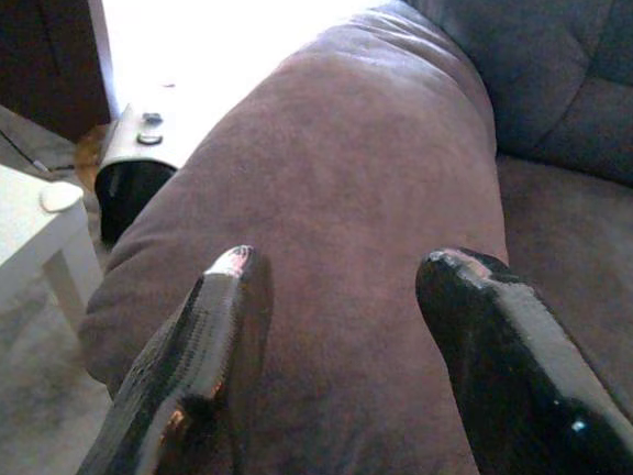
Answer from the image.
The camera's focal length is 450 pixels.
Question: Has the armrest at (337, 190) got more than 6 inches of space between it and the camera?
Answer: yes

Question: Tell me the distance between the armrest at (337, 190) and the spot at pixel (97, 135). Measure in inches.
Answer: 30.7 inches

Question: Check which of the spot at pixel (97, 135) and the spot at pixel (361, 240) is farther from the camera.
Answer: the spot at pixel (97, 135)

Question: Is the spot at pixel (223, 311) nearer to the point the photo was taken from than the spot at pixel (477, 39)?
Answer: yes

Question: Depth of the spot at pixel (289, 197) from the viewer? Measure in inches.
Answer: 10.2 inches

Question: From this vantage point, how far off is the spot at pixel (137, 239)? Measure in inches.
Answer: 9.5 inches

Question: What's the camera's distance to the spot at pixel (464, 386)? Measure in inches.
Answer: 3.4 inches

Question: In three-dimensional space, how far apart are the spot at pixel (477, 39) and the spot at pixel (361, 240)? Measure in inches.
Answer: 17.0 inches

